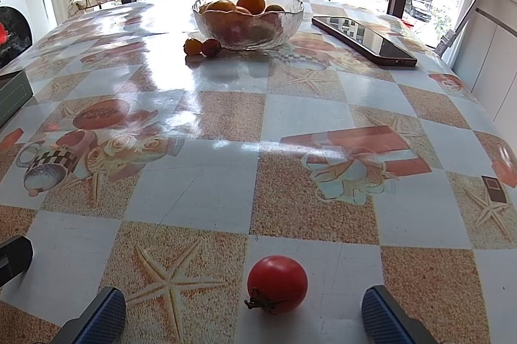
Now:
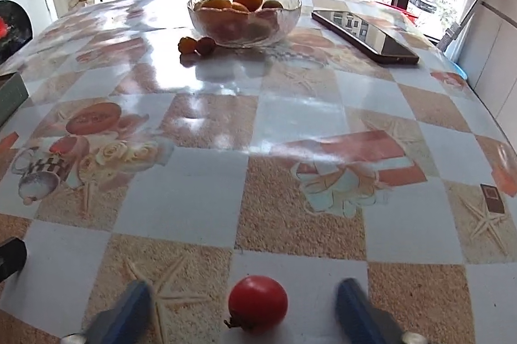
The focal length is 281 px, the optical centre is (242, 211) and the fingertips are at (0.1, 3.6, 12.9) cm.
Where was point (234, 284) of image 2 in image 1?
[251, 265]
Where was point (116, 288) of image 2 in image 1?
[127, 275]
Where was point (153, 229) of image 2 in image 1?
[165, 217]
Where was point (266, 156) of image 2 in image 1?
[276, 148]
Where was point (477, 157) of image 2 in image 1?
[477, 151]
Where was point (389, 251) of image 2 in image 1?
[400, 236]
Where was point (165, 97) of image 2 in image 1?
[173, 94]
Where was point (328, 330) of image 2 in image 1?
[346, 312]
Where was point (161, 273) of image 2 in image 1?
[174, 259]
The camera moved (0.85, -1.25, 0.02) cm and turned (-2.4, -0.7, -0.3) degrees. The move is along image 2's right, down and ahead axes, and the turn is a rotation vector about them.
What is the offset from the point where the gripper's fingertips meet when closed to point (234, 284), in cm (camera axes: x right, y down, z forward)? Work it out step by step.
Same point in image 1: (251, 265)
Lens distortion: small
Corrected for the turn = (251, 265) rotated by (2.4, 0.7, 0.3) degrees = (254, 253)
Disparity in y = 253 - 284 = -31 px
Pixels from centre = 253 - 211 = 42 px
Depth = (focal length * move down - pixels from centre * move ahead) / disparity = (281 * (-1.25) - 42 * 0.02) / (-31) = (-351.25 - 0.84) / (-31) = -352.09 / (-31) = 11.4 cm
Right of the camera = (x - centre x) * depth / focal length = (234 - 242) * 11.4 / 281 = -0.3 cm
Down from the camera = (y - centre y) * depth / focal length = (284 - 211) * 11.4 / 281 = 3.0 cm
Offset = (right, down, depth) - fingertips = (-0.3, 3.0, 11.4) - (0.1, 3.6, 12.9) = (-0.4, -0.6, -1.5) cm
Between the fingers? yes
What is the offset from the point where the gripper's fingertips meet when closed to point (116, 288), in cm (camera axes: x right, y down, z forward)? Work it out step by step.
Same point in image 1: (127, 275)
Lens distortion: too large to triangulate
Estimated depth ≈ 12.1 cm
Right of the camera ≈ -6.0 cm
Down from the camera ≈ 3.7 cm
Offset = (right, down, depth) - fingertips = (-6.0, 3.7, 12.1) - (0.1, 3.6, 12.9) = (-6.1, 0.1, -0.8) cm
Between the fingers? no
